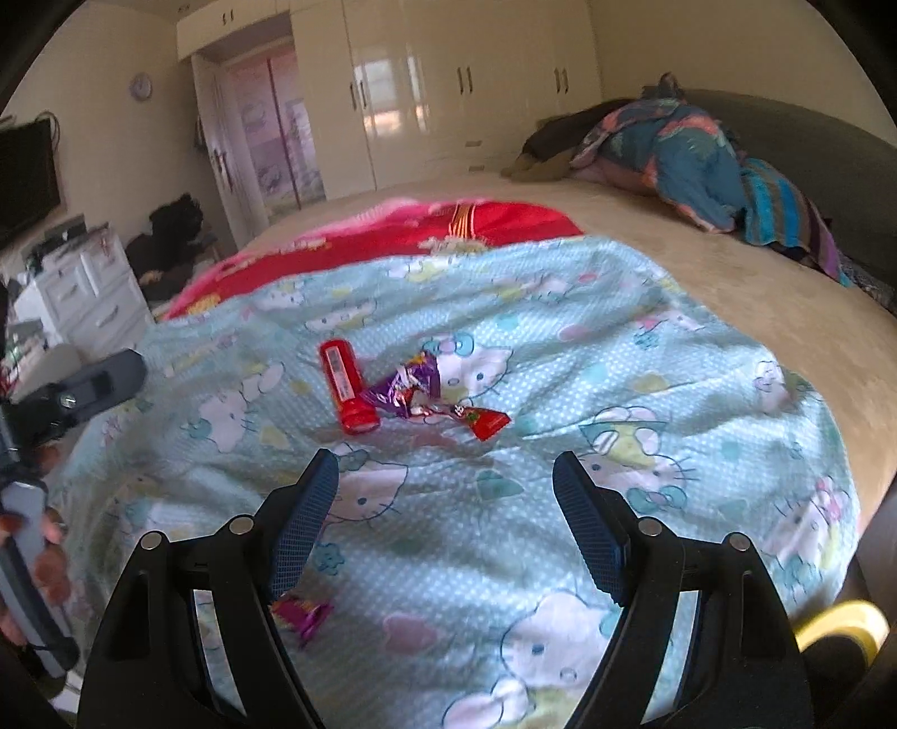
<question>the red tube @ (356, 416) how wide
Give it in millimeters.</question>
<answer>around 30 millimeters</answer>
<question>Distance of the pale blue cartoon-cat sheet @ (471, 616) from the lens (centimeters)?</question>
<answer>around 15.9 centimeters</answer>
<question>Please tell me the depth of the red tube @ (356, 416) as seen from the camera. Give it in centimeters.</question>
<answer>around 27.9 centimeters</answer>
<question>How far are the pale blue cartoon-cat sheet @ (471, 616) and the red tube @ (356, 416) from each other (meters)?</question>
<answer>around 0.181 meters</answer>
